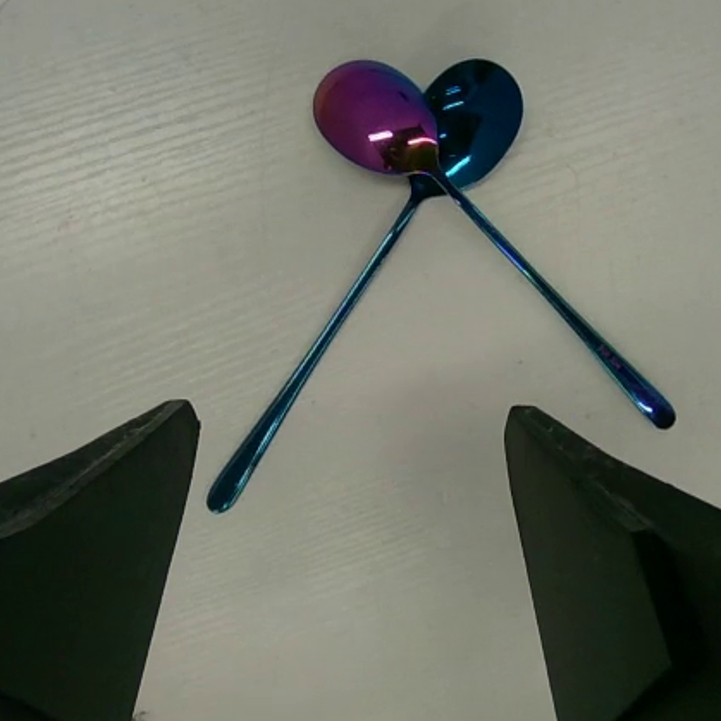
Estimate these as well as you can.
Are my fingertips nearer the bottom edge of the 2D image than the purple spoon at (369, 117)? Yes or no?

yes

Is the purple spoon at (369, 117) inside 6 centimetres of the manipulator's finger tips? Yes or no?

no

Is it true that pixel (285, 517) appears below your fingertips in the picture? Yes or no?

yes

